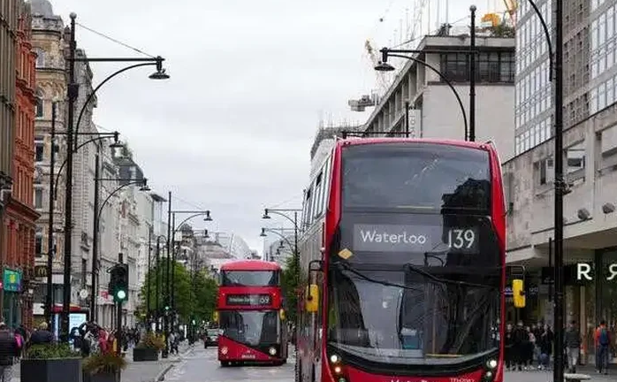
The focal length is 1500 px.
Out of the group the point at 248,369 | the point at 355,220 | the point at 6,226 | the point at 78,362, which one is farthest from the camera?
the point at 6,226

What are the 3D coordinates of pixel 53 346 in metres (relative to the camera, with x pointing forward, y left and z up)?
(30.94, 5.25, -3.19)

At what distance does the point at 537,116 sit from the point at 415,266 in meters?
51.2

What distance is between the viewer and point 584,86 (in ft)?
201

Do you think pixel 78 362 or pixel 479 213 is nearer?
pixel 479 213

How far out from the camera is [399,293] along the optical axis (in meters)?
20.3

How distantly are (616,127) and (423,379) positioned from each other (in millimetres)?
28970

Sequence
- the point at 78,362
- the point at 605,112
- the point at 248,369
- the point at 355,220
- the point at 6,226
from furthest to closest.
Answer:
the point at 6,226 → the point at 248,369 → the point at 605,112 → the point at 78,362 → the point at 355,220

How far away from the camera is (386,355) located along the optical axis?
20.2 metres

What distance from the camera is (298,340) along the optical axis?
28946 millimetres

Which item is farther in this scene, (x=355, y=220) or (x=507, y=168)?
(x=507, y=168)

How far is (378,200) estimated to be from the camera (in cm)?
2021

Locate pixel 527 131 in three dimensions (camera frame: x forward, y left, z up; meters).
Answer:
(73.31, -10.65, 2.91)

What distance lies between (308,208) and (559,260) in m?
6.99

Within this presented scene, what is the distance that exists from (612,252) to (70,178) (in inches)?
1057

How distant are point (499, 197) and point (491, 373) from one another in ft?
7.82

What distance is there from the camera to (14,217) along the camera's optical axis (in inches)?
3138

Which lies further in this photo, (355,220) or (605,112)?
(605,112)

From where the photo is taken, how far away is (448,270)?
66.4ft

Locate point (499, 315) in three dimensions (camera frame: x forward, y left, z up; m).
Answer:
(20.47, -2.60, -1.69)

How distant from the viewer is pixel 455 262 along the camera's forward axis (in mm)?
20243

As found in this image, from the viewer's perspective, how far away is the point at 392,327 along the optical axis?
20244 millimetres

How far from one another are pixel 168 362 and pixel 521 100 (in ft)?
71.0
